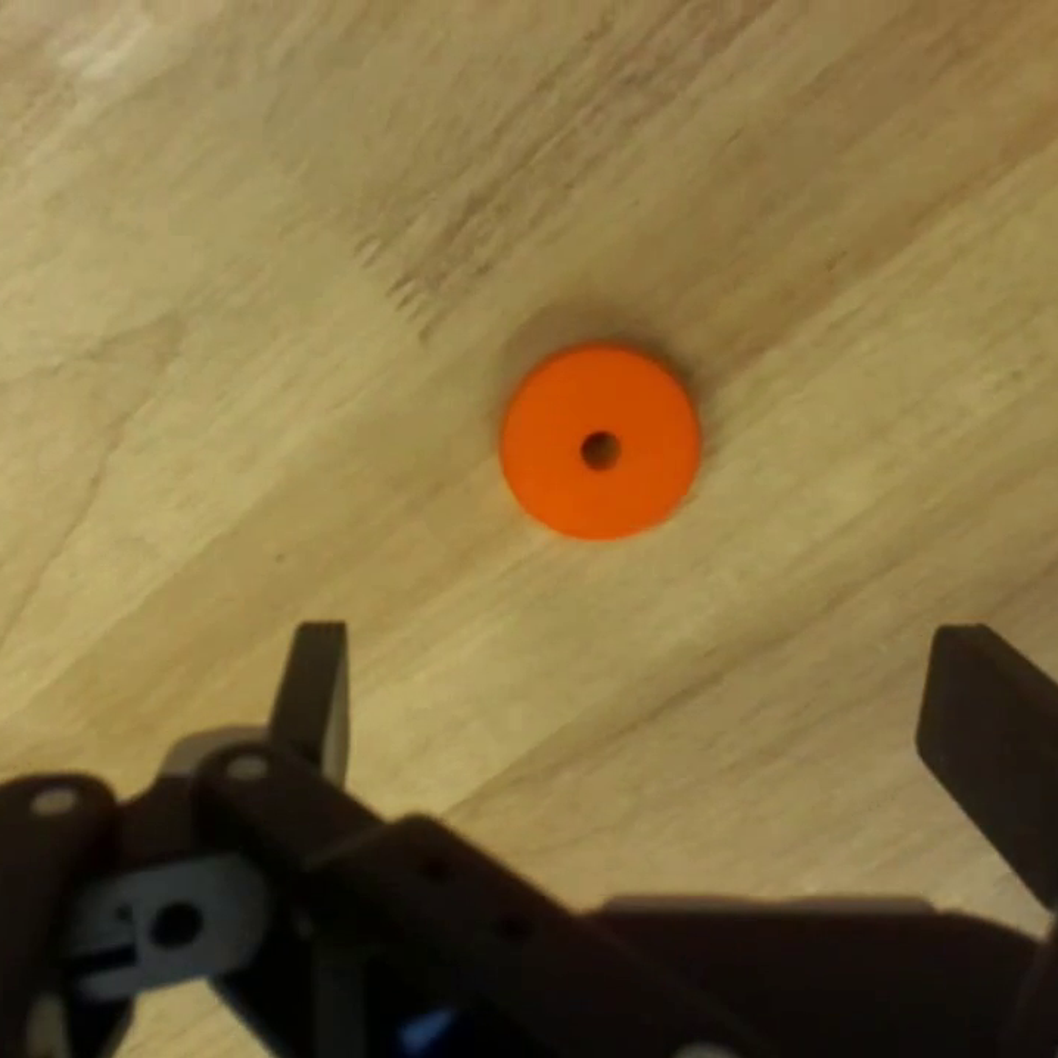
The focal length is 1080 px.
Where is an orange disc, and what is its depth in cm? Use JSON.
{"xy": [600, 401], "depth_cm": 19.4}
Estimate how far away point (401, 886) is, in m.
0.09
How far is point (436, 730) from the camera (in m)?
0.23
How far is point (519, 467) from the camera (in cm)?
20.0
